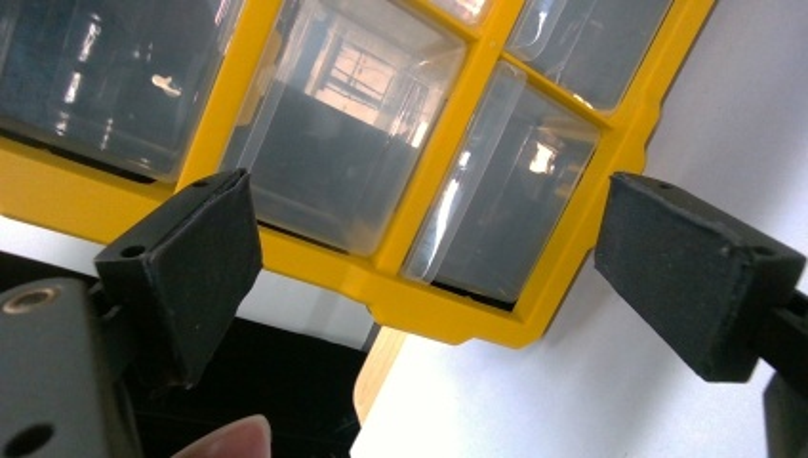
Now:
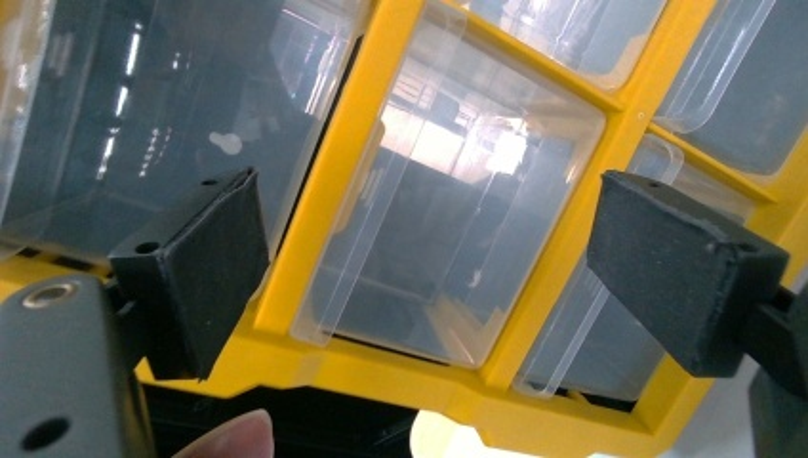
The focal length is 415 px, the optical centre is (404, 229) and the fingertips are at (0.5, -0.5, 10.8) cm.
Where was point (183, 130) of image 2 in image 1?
[130, 73]
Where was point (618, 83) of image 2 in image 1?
[479, 18]
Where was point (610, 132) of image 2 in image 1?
[470, 59]
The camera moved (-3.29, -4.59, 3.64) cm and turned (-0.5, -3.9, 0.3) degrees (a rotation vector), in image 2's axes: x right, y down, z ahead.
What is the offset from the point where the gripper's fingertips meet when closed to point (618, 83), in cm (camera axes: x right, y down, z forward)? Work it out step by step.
Same point in image 1: (479, 18)
Lens distortion: small
With the camera's turn undone = (479, 18) rotated by (0.5, 3.9, -0.3) degrees = (508, 10)
Disparity in x = 508 - 618 = -110 px
Pixels from centre = 508 - 404 = 104 px
Depth = (focal length * move right - pixels from centre * move ahead) / disparity = (415 * (-3.29) - 104 * 3.64) / (-110) = (-1365.35 - 378.56) / (-110) = -1743.91 / (-110) = 15.9 cm
Right of the camera = (x - centre x) * depth / focal length = (618 - 404) * 15.9 / 415 = 8.2 cm
Down from the camera = (y - centre y) * depth / focal length = (83 - 229) * 15.9 / 415 = -5.6 cm
From the fingertips = (right, down, depth) - fingertips = (8.2, -5.6, 15.9) - (0.5, -0.5, 10.8) = (7.7, -5.1, 5.1) cm
Between the fingers? no
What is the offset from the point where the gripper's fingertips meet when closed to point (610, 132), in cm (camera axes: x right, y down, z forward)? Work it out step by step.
Same point in image 1: (470, 59)
Lens distortion: small
With the camera's turn undone = (470, 59) rotated by (0.5, 3.9, -0.3) degrees = (499, 52)
Disparity in x = 499 - 610 = -111 px
Pixels from centre = 499 - 404 = 95 px
Depth = (focal length * move right - pixels from centre * move ahead) / disparity = (415 * (-3.29) - 95 * 3.64) / (-111) = (-1365.35 - 345.8) / (-111) = -1711.15 / (-111) = 15.4 cm
Right of the camera = (x - centre x) * depth / focal length = (610 - 404) * 15.4 / 415 = 7.6 cm
Down from the camera = (y - centre y) * depth / focal length = (132 - 229) * 15.4 / 415 = -3.6 cm
From the fingertips = (right, down, depth) - fingertips = (7.6, -3.6, 15.4) - (0.5, -0.5, 10.8) = (7.1, -3.1, 4.6) cm
Between the fingers? no
